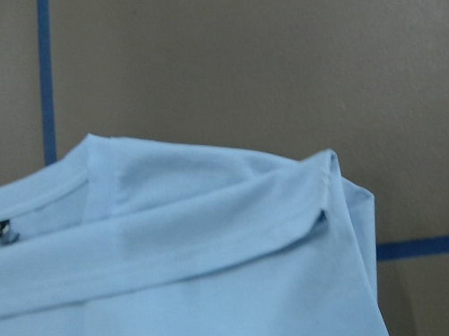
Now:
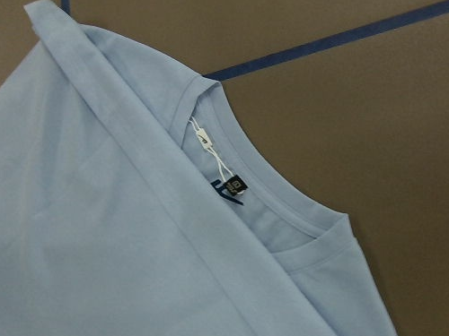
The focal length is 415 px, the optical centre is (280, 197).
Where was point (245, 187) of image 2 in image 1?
out of view
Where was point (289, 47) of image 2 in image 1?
[399, 243]
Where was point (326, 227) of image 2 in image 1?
out of view
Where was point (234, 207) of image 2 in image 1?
out of view
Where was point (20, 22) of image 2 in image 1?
out of view
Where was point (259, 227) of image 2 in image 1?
out of view
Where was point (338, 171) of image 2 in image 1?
out of view
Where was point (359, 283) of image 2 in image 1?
out of view
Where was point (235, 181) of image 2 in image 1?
out of view
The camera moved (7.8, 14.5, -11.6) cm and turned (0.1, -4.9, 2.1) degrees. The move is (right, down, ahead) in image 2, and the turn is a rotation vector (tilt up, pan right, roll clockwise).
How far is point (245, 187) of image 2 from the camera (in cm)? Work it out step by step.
Match in image 1: out of view, so can't triangulate
Depth ~ 33.4 cm
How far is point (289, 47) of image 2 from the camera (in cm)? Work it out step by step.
Match in image 1: (399, 243)
Lens distortion: small
With the camera's turn undone = (399, 243) rotated by (-0.1, 4.9, -2.1) degrees = (440, 240)
Parallax in y = 240 - 47 = 193 px
Pixels from centre = 240 - 197 = 43 px
Depth = (focal length * move down - pixels from centre * move ahead) / parallax = (415 * 14.5 - 43 * (-11.6)) / 193 = (6017.5 - (-498.8)) / 193 = 6516.3 / 193 = 33.8 cm
